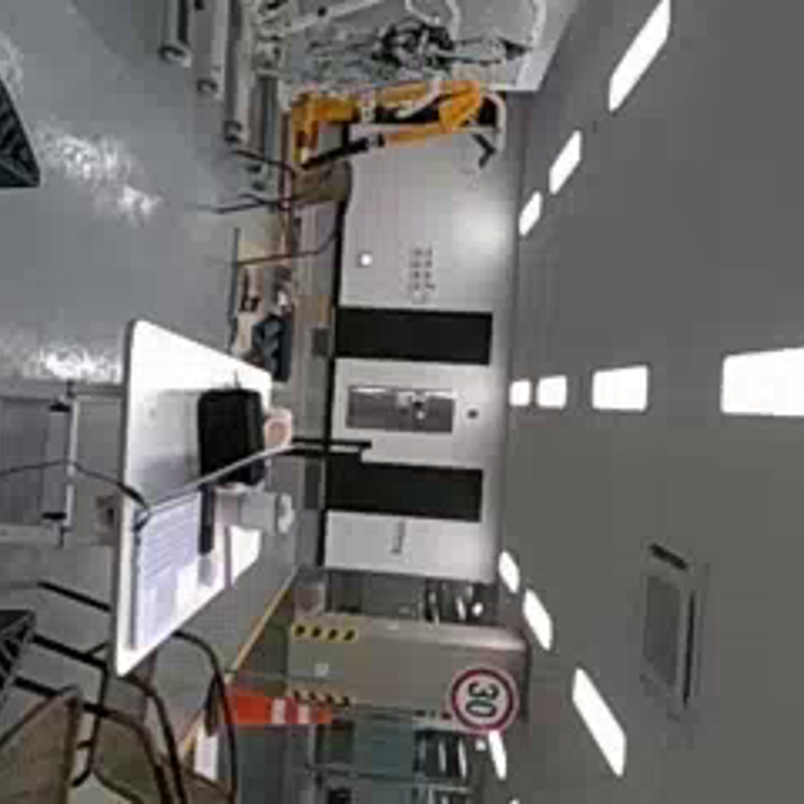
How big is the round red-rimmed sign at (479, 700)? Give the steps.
Actual size ≈ 44.5 cm
Opposite edges: (450, 700), (517, 700)
Size in pixels = 517 - 450 = 67 px
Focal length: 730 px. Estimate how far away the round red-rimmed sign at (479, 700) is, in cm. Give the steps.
Depth = focal length · actual size / size in pixels = 730 · 44.5 / 67 = 484.9 cm
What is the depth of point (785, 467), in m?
3.02
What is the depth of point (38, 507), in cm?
232.8
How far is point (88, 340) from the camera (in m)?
2.68
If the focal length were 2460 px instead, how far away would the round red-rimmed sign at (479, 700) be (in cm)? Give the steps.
Depth = focal length · actual size / size in pixels = 2460 · 44.5 / 67 = 1633.9 cm
